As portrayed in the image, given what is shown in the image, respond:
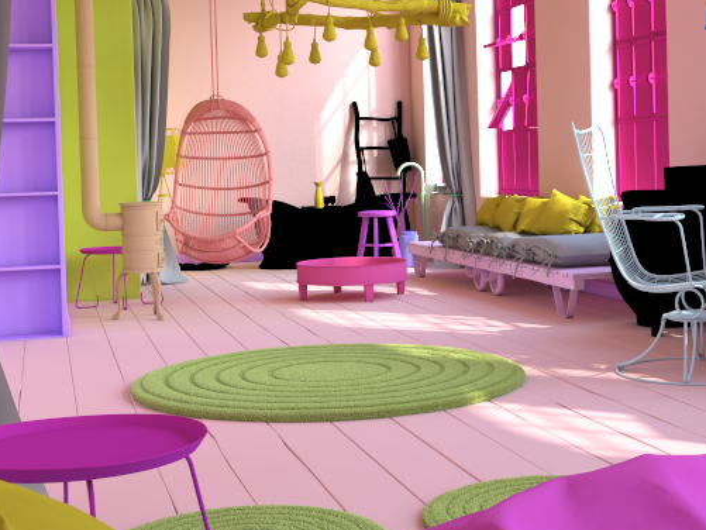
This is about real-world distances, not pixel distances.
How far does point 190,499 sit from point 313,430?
3.42 feet

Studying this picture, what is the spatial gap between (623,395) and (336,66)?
8963mm

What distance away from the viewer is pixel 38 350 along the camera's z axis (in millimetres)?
7588

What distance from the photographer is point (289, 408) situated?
5.30 m

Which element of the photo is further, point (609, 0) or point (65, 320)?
point (609, 0)

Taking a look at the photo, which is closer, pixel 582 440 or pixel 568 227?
pixel 582 440

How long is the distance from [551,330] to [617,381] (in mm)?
1793

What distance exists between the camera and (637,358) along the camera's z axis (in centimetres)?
617

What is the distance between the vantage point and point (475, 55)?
12.0 meters

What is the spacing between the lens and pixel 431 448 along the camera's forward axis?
4.68 metres

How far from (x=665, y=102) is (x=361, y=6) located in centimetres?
231

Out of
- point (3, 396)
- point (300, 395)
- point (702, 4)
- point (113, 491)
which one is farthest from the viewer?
point (702, 4)

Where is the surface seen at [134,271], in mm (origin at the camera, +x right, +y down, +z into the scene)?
(-1531, 40, 8861)

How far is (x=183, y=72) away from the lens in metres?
13.6

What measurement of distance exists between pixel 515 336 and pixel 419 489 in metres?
3.49

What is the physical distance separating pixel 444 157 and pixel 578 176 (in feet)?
9.08

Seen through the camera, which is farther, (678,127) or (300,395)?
(678,127)

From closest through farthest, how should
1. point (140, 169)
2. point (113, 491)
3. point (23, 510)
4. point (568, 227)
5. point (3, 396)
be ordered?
point (23, 510)
point (3, 396)
point (113, 491)
point (568, 227)
point (140, 169)

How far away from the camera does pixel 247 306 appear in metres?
9.52

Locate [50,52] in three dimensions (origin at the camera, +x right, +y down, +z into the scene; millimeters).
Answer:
(-1978, -1388, 8182)

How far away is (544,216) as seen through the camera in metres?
9.41

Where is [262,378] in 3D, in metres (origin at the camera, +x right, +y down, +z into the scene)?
(-0.43, 0.54, 6.00)

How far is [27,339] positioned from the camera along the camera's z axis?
26.5 feet
